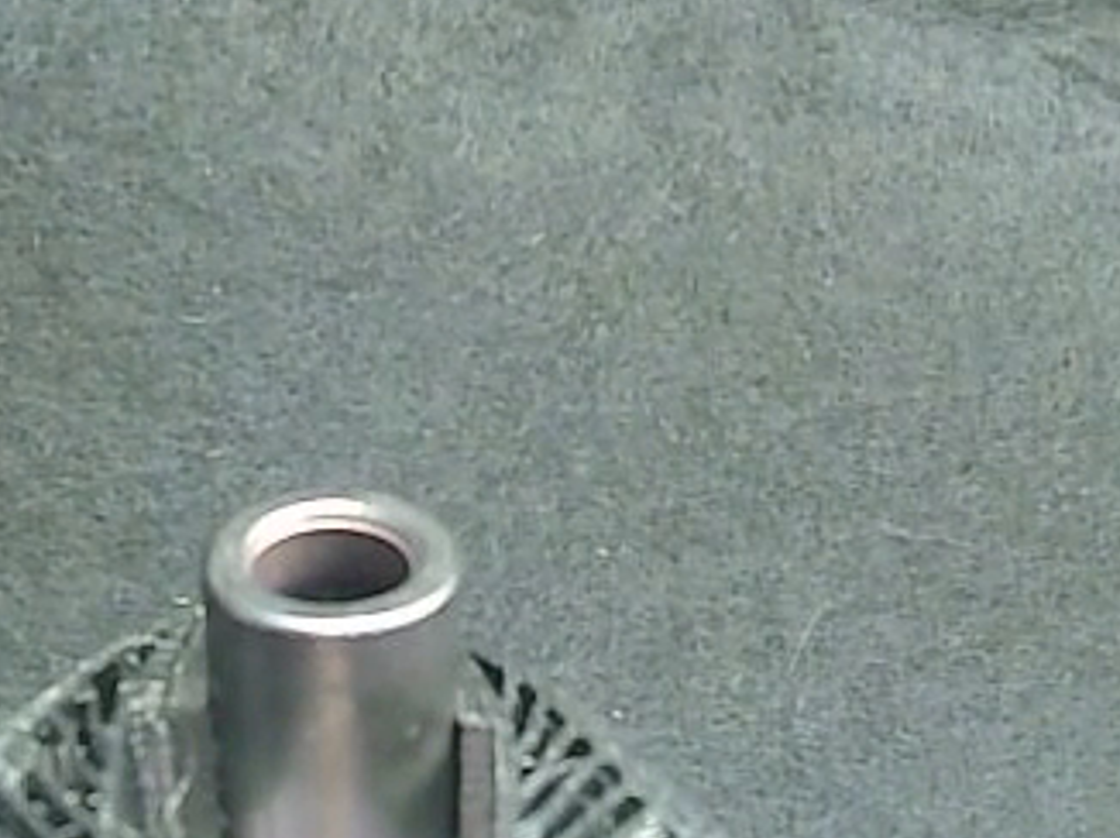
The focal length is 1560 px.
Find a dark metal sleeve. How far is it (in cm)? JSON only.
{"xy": [334, 750], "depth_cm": 11.2}
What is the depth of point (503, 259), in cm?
19.4
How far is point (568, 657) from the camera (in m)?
0.193
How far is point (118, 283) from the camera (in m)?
0.180
